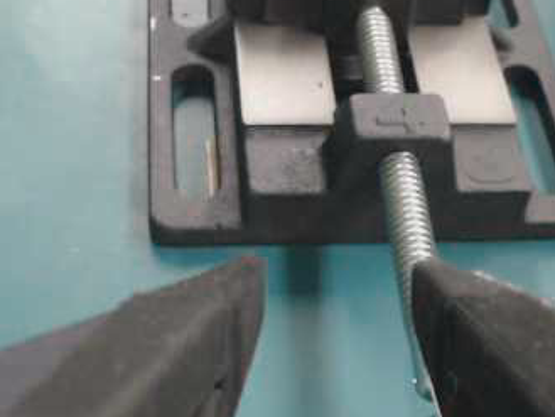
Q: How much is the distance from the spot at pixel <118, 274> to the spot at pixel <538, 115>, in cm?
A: 18.8 centimetres
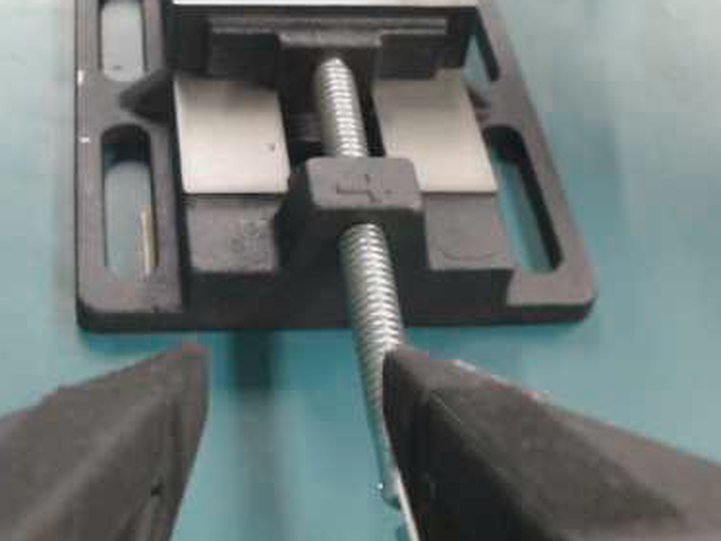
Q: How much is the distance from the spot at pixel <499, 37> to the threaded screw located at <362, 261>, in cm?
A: 17.9 centimetres
